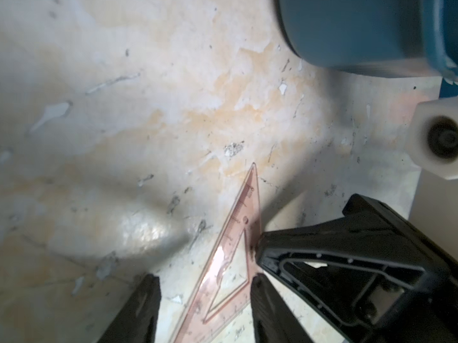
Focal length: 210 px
### How far off is the triangle at (210, 312) from whoever took this picture, in millimetres?
119 mm

### alignment move for the triangle at (210, 312), in millimetres?
right by 1 mm; down by 36 mm

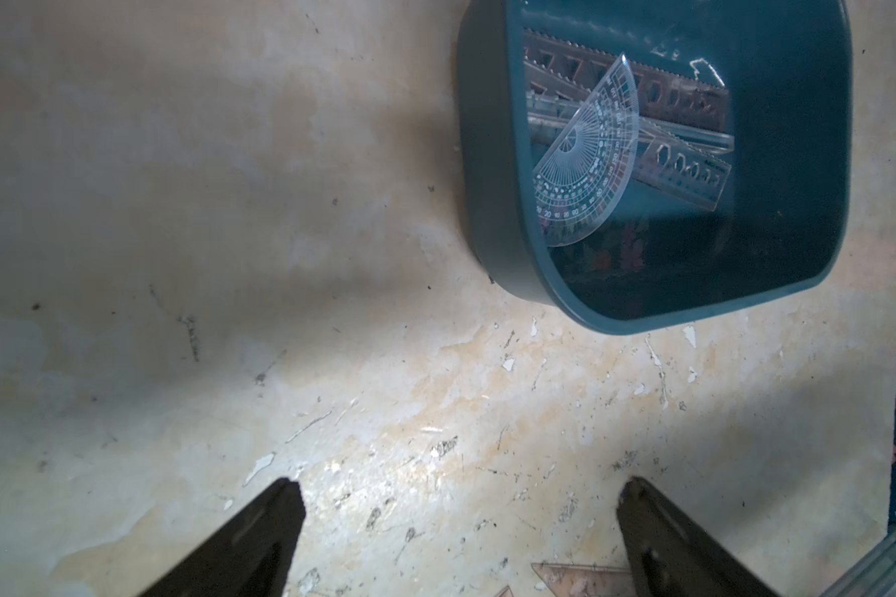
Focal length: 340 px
### How far off is the dark teal storage box at (738, 256) from whoever took this picture, in millimetres?
245 mm

### alignment move for the dark teal storage box at (738, 256), in millimetres?
right by 199 mm; up by 5 mm

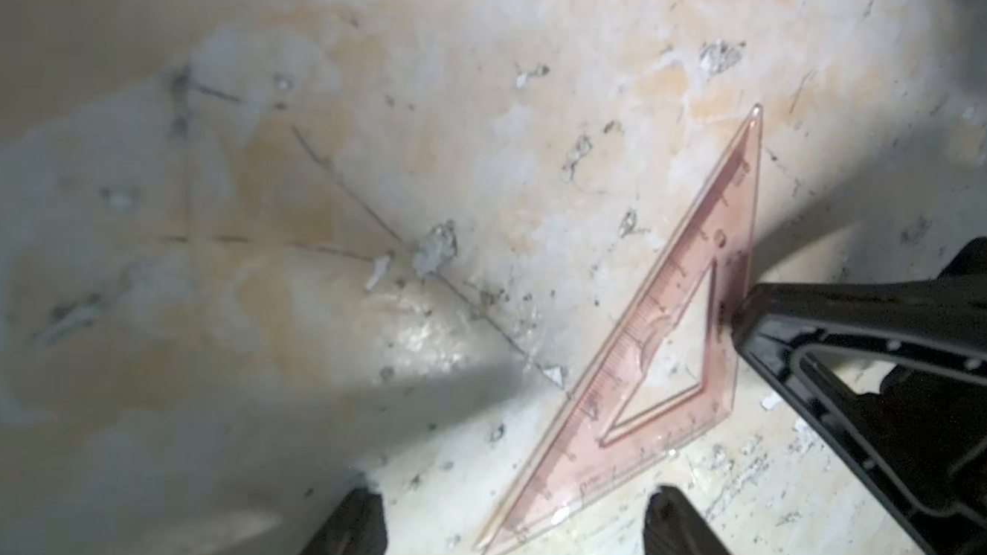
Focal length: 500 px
### How far off is the triangle at (612, 435) from whoever took this picture, in millimetres?
125 mm

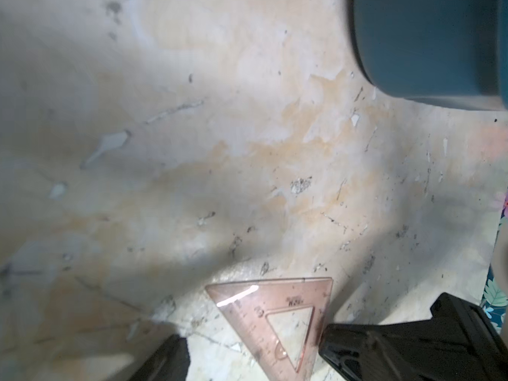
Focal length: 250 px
### How far off is the triangle at (251, 302) from whoever took this picture, in millimetres?
113 mm

